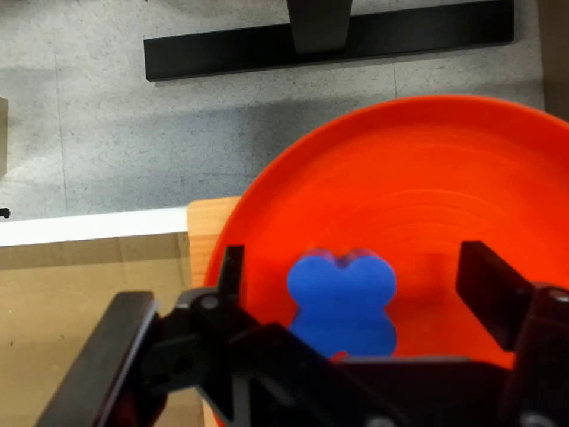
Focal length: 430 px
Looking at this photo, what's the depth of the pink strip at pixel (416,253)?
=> not visible
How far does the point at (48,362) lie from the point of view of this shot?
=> 31.6 centimetres
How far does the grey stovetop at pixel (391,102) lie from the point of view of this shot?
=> not in view
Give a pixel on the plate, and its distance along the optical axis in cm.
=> (448,153), 18.3 centimetres
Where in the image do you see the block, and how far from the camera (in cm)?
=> (344,305), 17.5 centimetres
